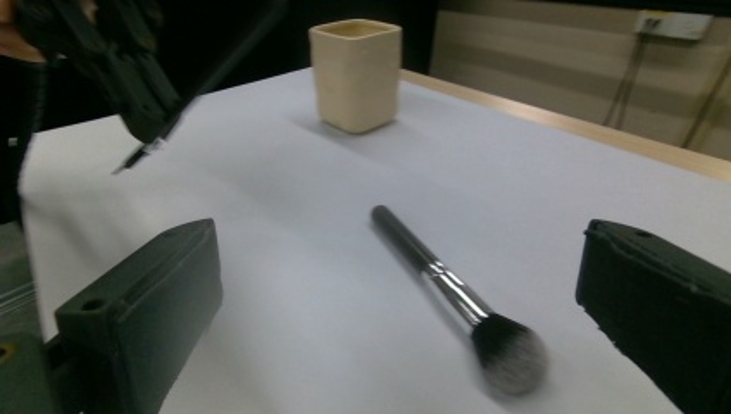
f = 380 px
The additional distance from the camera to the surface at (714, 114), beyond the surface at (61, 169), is 74.6 centimeters.
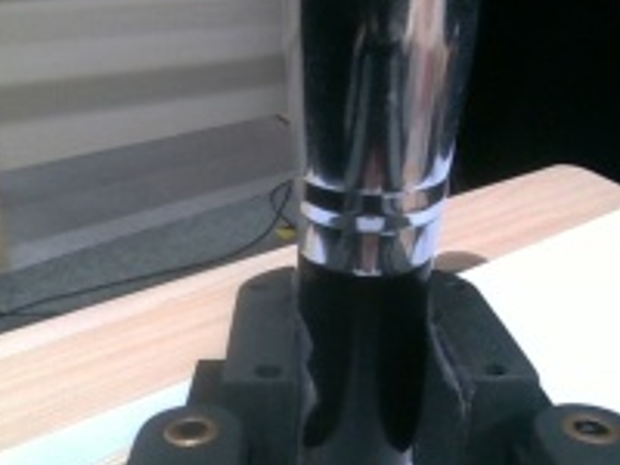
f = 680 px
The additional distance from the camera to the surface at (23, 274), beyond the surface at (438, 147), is 139.4 centimeters.
